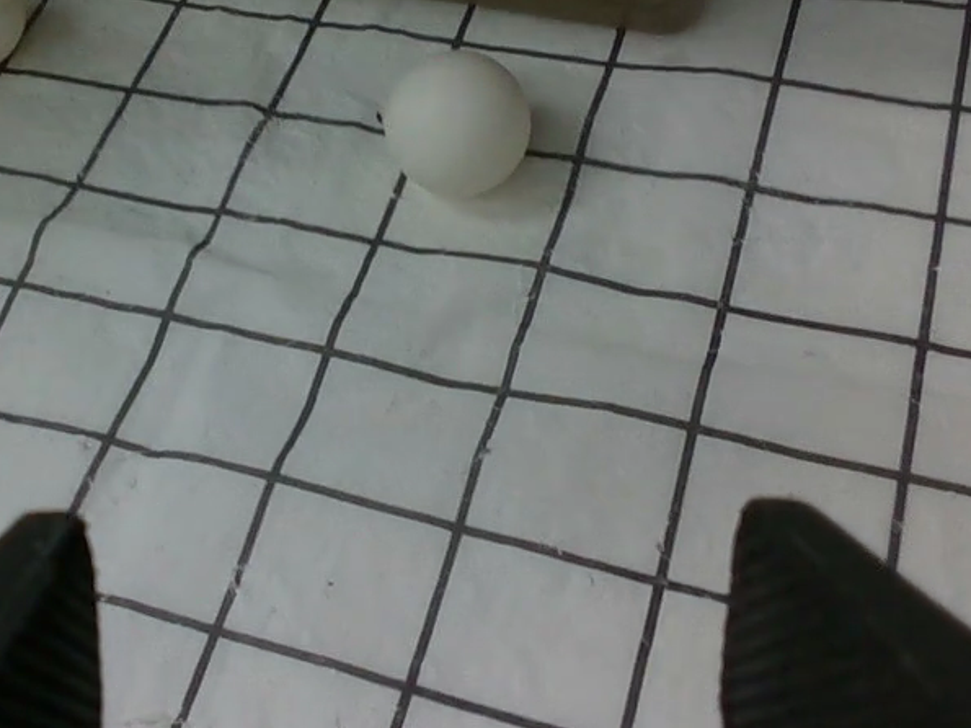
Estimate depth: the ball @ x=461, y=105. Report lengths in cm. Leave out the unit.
39.2
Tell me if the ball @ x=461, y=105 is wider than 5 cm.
nope
